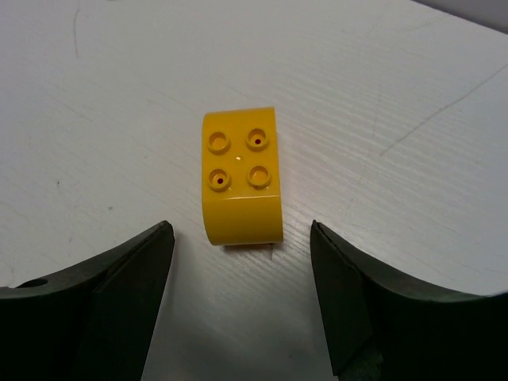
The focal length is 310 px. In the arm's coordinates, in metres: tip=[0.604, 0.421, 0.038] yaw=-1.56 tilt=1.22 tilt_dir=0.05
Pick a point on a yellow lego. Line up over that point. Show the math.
Yellow lego: pixel (242, 210)
Where the gripper would land: (241, 229)
Offset right in the picture ≈ 0.004 m
Offset up in the picture ≈ 0.001 m
Picture right, in the arm's axes = (cos(yaw), sin(yaw)) = (cos(-1.56), sin(-1.56)) = (0.011, -1.000)
Picture up, in the arm's axes = (-sin(yaw), cos(yaw)) = (1.000, 0.011)
Move = offset right × picture right + offset up × picture up = 0.004 × (0.011, -1.000) + 0.001 × (1.000, 0.011) = (0.001, -0.004) m
Target = tip + move = (0.604, 0.421) + (0.001, -0.004) = (0.605, 0.417) m
Distance to move = √(0.001² + (-0.004)²) = 0.004 m
Already lined up (within 0.02 m)? 0.004 < 0.02, so yes
